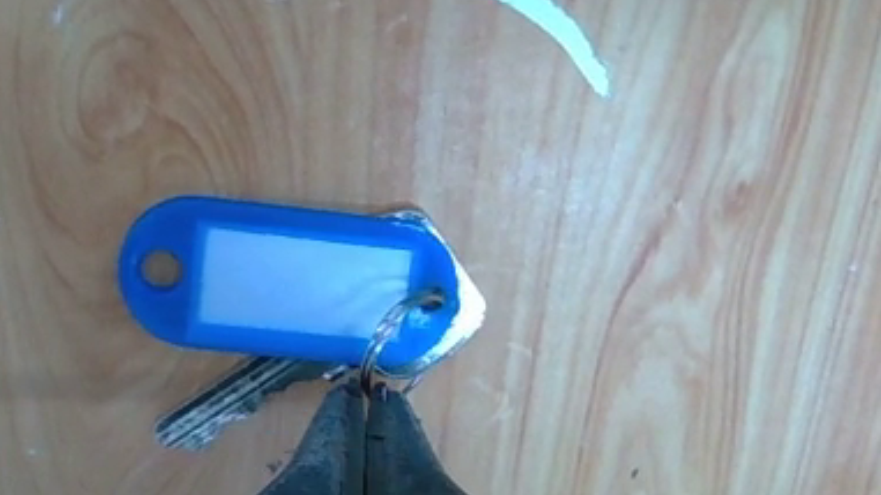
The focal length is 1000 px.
### Width across the blue plastic tag at (260, 281), please. Give it in cm.
2.1 centimeters

### The blue plastic tag at (260, 281) — how long is it?
(A) 4.8 centimeters (B) 7.0 centimeters
A

### What is the Euclidean distance between the blue plastic tag at (260, 281) and the silver key at (260, 375)? Give it in cm.
1.7 centimeters

